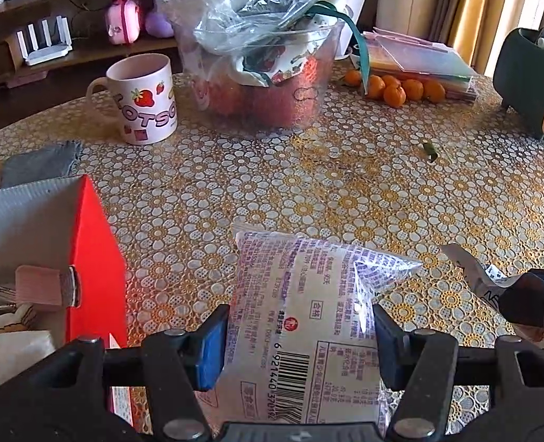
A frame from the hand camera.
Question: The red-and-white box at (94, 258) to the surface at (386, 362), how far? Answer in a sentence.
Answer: Going straight from the red-and-white box at (94, 258) to the surface at (386, 362) covers 21.3 cm.

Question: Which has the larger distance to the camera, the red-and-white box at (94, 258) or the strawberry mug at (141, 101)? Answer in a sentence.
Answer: Between the red-and-white box at (94, 258) and the strawberry mug at (141, 101), the more distant from the lens is the strawberry mug.

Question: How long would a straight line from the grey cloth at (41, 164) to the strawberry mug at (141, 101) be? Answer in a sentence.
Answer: Between the grey cloth at (41, 164) and the strawberry mug at (141, 101), the distance is 15.7 cm.

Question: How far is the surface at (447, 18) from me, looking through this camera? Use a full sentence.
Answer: The distance between the camera and the surface at (447, 18) comes out to 144.9 cm.

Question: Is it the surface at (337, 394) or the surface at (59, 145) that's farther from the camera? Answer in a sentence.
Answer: Comparing how far the surface at (337, 394) and the surface at (59, 145) are from the camera, the farther is the surface at (59, 145).

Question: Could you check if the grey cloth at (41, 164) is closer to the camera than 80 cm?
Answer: Yes

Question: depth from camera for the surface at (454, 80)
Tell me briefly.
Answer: The surface at (454, 80) is at a depth of 56.1 cm.

